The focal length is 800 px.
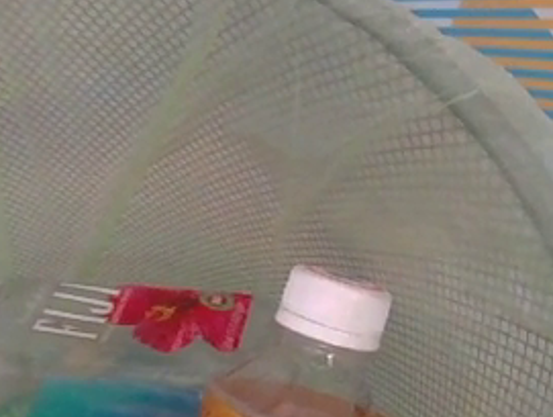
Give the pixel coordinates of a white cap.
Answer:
(335, 309)

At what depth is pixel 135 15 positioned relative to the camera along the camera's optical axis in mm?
212

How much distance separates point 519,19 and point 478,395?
222 mm

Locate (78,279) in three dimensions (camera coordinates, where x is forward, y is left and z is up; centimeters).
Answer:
(30.8, 7.7, -2.7)

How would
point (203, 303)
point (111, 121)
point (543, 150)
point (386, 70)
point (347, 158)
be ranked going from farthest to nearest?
point (203, 303) → point (111, 121) → point (347, 158) → point (386, 70) → point (543, 150)

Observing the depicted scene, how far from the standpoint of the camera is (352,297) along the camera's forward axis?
211 millimetres

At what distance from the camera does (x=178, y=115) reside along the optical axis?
0.240 metres

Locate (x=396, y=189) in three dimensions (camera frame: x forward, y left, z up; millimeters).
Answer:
(196, -29, 4)

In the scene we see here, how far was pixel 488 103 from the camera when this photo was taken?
0.549ft

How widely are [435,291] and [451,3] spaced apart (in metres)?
0.244

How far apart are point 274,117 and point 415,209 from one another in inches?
1.89

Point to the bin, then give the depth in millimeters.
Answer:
[527,197], 161 millimeters

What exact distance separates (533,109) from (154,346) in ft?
0.532

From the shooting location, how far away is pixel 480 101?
0.552 feet

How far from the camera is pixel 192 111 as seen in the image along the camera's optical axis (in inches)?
9.26

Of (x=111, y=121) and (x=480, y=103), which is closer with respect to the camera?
(x=480, y=103)

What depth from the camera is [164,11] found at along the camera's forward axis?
0.685 feet

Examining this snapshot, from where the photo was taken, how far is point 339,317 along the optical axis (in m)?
0.213

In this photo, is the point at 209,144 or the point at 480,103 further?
the point at 209,144
